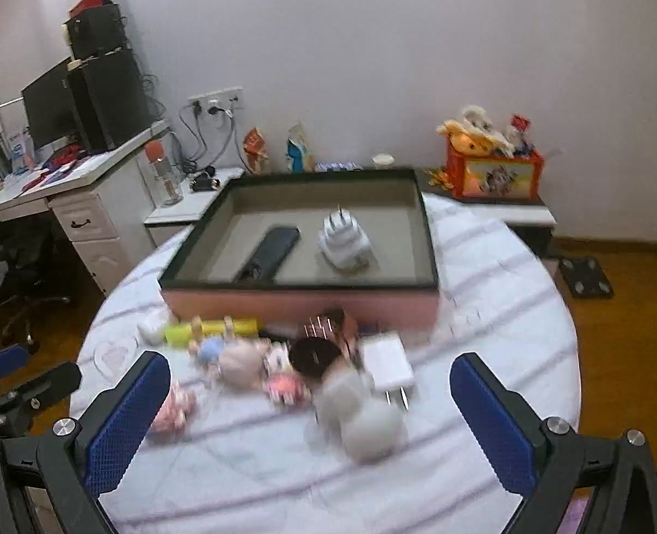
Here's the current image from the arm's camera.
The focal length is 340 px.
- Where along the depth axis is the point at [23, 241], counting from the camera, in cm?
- Around 128.1 cm.
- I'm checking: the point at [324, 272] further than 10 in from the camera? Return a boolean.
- true
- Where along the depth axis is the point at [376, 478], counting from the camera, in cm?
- The depth is 20.6 cm.
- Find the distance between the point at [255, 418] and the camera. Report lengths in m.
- I'd say 0.256 m.
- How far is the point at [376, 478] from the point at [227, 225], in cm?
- Around 39.5 cm, point to point.
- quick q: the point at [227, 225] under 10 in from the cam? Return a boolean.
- false
